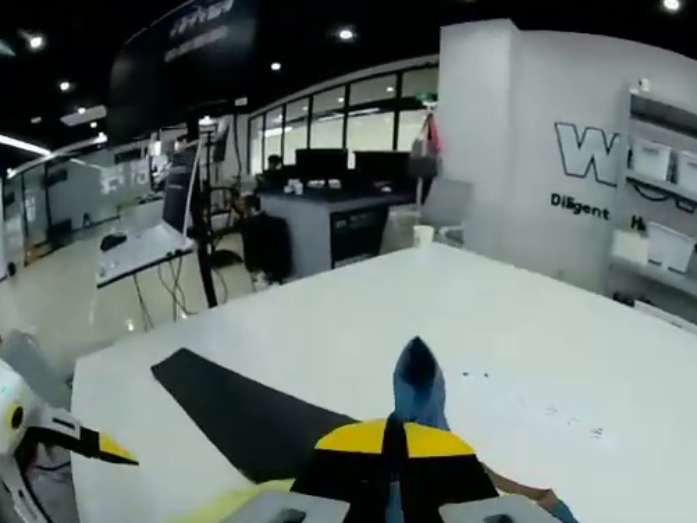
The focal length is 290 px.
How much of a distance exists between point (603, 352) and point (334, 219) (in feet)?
6.589

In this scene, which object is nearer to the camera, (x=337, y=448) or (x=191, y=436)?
(x=337, y=448)

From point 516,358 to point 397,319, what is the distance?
0.792 feet

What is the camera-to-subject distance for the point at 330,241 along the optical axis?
7.485ft

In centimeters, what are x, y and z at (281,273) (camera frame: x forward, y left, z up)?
(267.4, 61.6, -10.2)

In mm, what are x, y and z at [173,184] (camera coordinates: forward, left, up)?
(704, 496, 223)

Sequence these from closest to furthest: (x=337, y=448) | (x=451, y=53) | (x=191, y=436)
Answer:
(x=337, y=448)
(x=191, y=436)
(x=451, y=53)

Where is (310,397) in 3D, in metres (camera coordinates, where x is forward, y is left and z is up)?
(0.368, 0.055, -0.181)

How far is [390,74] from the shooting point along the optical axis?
3.408 m

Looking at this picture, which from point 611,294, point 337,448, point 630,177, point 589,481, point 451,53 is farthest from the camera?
point 451,53

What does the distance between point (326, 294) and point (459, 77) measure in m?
2.482

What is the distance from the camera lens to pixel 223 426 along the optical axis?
1.005 ft

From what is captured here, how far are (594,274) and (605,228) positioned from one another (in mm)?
399

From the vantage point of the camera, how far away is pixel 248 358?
0.446 meters

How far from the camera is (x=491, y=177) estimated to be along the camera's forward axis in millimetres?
2176

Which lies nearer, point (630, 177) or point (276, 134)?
point (630, 177)

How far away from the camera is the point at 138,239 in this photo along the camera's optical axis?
2.291 ft

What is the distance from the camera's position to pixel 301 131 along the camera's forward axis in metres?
4.971

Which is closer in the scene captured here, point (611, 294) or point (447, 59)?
point (611, 294)

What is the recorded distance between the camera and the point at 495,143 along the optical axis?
2.076 m

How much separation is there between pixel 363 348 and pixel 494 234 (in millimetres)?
2189

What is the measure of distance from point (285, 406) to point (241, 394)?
71mm

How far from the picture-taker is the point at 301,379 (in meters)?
0.403
